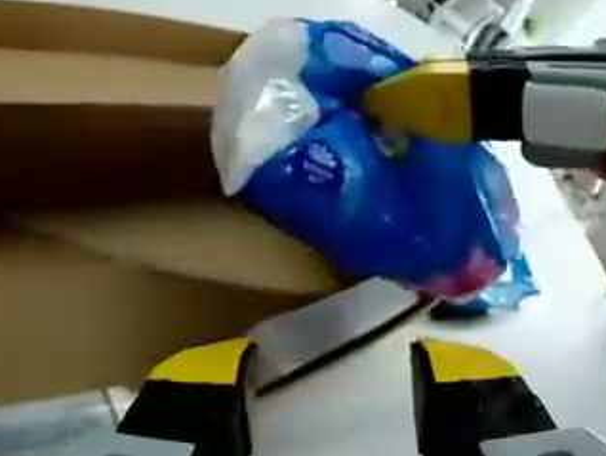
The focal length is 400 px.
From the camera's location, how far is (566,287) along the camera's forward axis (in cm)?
53.6

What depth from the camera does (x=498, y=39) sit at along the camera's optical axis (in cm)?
315.2

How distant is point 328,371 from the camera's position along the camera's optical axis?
266mm

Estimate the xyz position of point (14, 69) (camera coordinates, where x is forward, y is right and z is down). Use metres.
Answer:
(0.189, -0.183, -0.088)

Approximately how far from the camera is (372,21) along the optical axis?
2.540 feet

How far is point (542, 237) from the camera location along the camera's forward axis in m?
0.587

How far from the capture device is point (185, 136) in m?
0.229

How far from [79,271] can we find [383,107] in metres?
0.191

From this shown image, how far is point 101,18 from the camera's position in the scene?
269mm

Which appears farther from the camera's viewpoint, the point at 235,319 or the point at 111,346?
the point at 235,319

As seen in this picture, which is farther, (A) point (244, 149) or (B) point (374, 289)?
(B) point (374, 289)

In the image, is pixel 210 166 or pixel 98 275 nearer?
pixel 98 275

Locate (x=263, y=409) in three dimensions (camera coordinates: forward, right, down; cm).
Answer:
(22.8, -2.5, 11.1)

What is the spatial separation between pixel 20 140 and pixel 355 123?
16.4 cm

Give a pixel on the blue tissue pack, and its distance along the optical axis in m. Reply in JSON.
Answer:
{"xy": [372, 168], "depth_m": 0.140}

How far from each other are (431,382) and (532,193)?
0.726 metres

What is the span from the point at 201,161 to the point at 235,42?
17.1 cm

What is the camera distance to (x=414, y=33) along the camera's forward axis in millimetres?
919
